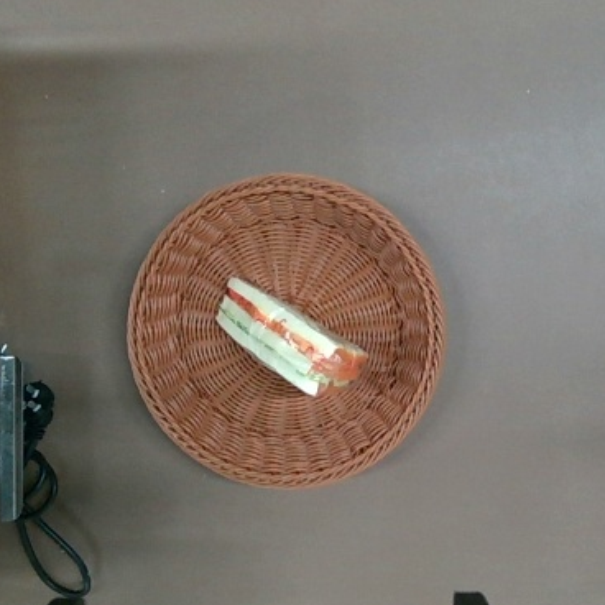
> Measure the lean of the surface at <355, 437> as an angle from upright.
44 deg
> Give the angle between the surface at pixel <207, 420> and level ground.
50 deg
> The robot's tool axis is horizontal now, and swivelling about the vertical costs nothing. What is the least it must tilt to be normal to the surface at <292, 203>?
31 deg
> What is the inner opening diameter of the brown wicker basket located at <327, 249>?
27.3 cm
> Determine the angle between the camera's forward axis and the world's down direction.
5 deg
